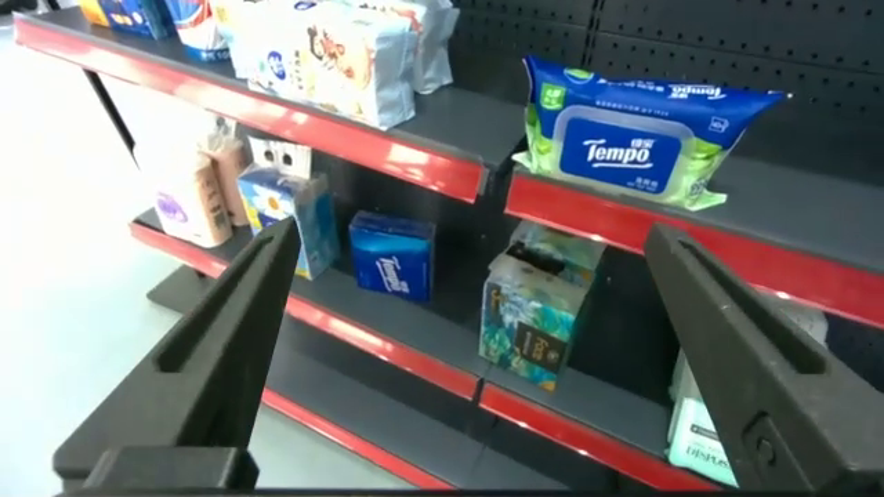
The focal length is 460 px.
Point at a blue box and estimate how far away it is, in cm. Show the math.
Location: (391, 256)
Edges: (352, 249), (433, 264)
Size in pixels = √((433 − 352)² + (264 − 249)²) = 82 px
Actual size ≈ 15.9 cm
Distance from the camera = focal length × actual size ÷ size in pixels = 460 × 15.9 ÷ 82 = 89.2 cm
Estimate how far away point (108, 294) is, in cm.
165.5
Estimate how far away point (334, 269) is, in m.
0.972
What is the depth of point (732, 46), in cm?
57.8
